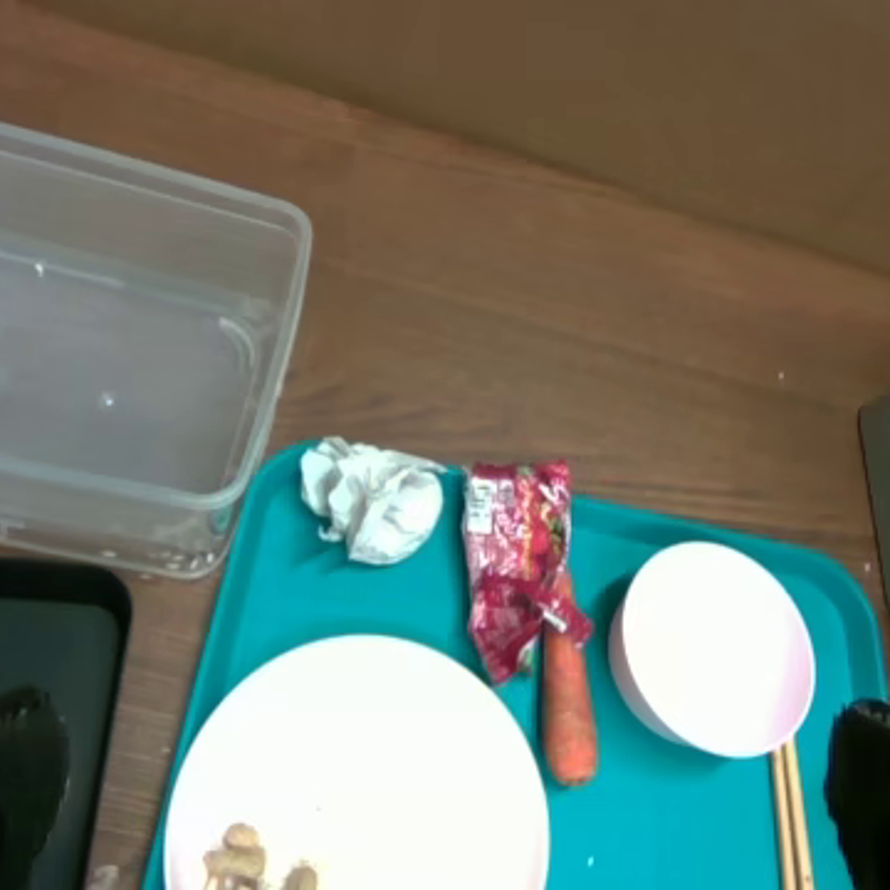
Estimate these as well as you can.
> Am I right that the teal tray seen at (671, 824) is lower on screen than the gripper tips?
yes
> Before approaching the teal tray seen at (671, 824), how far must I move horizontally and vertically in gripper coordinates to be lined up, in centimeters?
12 to the right, 31 down
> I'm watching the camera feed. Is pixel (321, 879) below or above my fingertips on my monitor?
below
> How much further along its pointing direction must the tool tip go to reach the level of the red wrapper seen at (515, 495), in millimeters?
347
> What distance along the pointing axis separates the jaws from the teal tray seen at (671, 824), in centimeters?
24
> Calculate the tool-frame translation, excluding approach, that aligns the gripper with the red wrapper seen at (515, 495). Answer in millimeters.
39 to the right, 164 down
